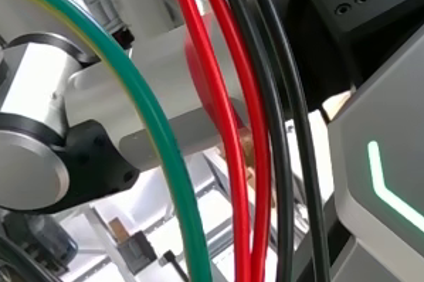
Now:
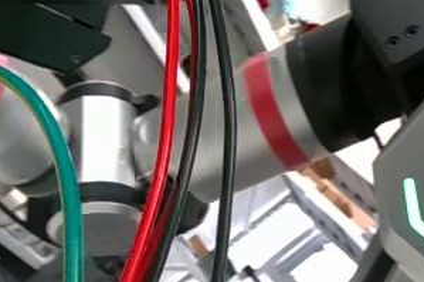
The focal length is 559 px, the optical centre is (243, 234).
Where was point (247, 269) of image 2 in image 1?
[168, 255]
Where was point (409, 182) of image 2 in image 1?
[373, 145]
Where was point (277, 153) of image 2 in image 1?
[215, 121]
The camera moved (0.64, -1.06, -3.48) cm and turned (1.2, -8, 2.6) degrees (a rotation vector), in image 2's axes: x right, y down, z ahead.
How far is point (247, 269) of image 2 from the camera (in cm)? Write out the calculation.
In image 1: (168, 255)
Lens distortion: small
With the camera's turn undone = (168, 255) rotated by (-1.2, 8, -2.6) degrees = (248, 268)
Disparity in x = 248 - 247 = 1 px, too small to triangulate
Estimated depth ≈ 459.7 cm
